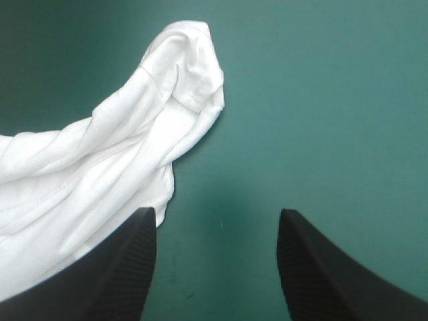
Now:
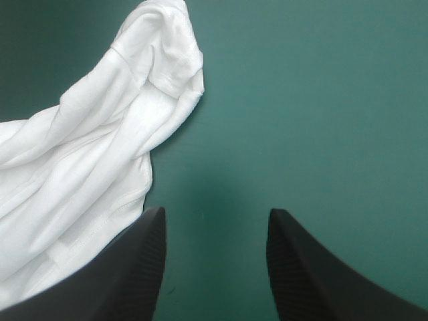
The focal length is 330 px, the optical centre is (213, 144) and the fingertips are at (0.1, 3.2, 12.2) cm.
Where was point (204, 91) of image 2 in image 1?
[224, 106]
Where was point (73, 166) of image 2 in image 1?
[101, 174]
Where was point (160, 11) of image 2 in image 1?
[185, 34]
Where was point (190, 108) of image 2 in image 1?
[211, 121]
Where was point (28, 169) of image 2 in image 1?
[59, 176]
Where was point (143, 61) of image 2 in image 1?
[168, 78]
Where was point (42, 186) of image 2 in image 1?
[72, 192]
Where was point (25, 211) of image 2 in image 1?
[56, 215]
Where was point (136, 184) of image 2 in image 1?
[158, 192]
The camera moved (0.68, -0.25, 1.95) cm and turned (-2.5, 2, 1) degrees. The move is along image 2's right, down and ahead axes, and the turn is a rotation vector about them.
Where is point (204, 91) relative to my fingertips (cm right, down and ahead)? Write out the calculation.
In image 1: (224, 106)
Lens distortion: small
With the camera's turn undone = (224, 106) rotated by (2.5, -2, -1) degrees = (212, 91)
Parallax in x = 212 - 204 = 8 px, too small to triangulate
Depth ≈ 32.8 cm
Right of the camera = (x - centre x) * depth / focal length = (204 - 213) * 32.8 / 330 = -0.9 cm
Down from the camera = (y - centre y) * depth / focal length = (91 - 144) * 32.8 / 330 = -5.3 cm
Offset = (right, down, depth) - fingertips = (-0.9, -5.3, 32.8) - (0.1, 3.2, 12.2) = (-1.0, -8.5, 20.6) cm
Between the fingers? no
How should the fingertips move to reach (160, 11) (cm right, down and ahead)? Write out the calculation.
In image 1: (185, 34)
Lens distortion: small
With the camera's turn undone = (185, 34) rotated by (2.5, -2, -1) degrees = (171, 18)
Parallax in x = 171 - 160 = 11 px
Pixels from centre = 171 - 213 = -42 px
Depth = (focal length * move right - pixels from centre * move ahead) / parallax = (330 * 0.68 - (-42) * 1.95) / 11 = (224.4 - (-81.9)) / 11 = 306.3 / 11 = 27.8 cm
Right of the camera = (x - centre x) * depth / focal length = (160 - 213) * 27.8 / 330 = -4.5 cm
Down from the camera = (y - centre y) * depth / focal length = (11 - 144) * 27.8 / 330 = -11.2 cm
Offset = (right, down, depth) - fingertips = (-4.5, -11.2, 27.8) - (0.1, 3.2, 12.2) = (-4.6, -14.4, 15.6) cm
Between the fingers? no
